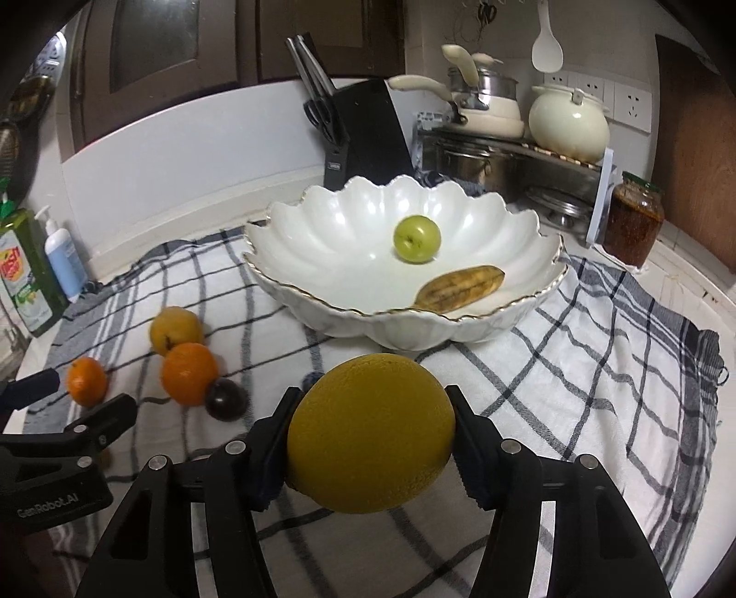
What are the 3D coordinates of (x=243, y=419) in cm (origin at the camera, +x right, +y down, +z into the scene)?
(-8.3, 6.7, 16.3)

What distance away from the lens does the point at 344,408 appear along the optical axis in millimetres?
79

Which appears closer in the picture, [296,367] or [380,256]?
[296,367]

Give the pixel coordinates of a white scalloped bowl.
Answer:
(322, 249)

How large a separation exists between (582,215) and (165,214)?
0.717 m

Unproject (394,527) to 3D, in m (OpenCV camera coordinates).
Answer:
(0.011, 0.105, 0.113)

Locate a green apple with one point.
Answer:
[416,239]

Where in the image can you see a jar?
[634,226]

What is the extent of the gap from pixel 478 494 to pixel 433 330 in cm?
8.9

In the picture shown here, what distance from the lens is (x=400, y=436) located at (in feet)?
0.242

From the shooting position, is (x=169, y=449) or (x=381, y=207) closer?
(x=169, y=449)

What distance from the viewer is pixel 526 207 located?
19.05 inches

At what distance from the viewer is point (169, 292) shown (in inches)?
11.24

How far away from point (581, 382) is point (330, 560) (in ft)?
0.674

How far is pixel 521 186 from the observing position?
1.588ft

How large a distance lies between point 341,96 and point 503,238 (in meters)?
0.323

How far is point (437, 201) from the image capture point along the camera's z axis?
0.334 m

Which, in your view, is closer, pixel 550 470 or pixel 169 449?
pixel 550 470

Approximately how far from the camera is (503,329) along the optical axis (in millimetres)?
168

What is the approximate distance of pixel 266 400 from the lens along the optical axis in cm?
17.5

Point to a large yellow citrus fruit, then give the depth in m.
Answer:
(371,433), 0.073 m
